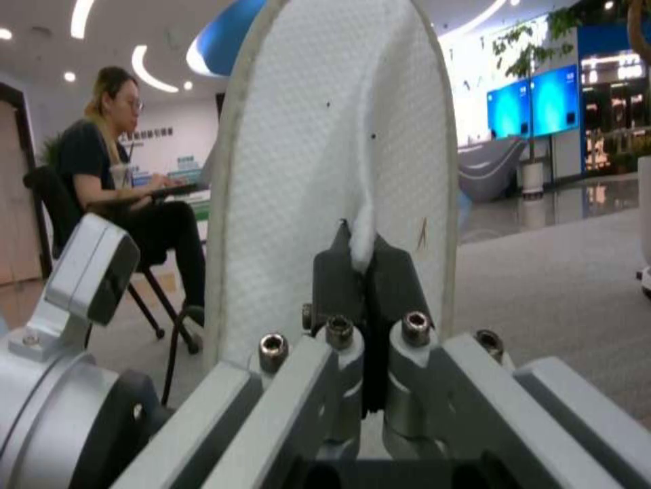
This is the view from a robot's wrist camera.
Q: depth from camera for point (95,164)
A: About 1.50 m
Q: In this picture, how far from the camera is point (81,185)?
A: About 1.46 m
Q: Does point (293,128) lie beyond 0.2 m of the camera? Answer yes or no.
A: No
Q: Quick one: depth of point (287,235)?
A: About 0.15 m
